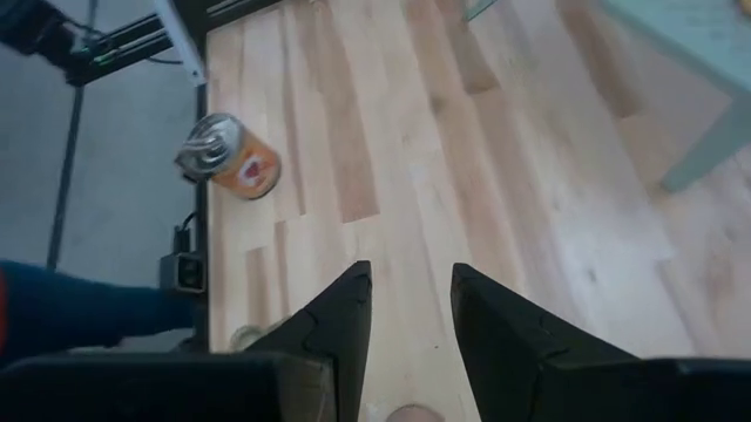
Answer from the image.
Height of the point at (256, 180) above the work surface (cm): 3.0
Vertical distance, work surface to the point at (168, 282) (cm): 5.3
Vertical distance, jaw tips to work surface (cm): 28.8
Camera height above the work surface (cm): 39.6
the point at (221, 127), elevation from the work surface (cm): 8.5
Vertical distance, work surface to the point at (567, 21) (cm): 0.0
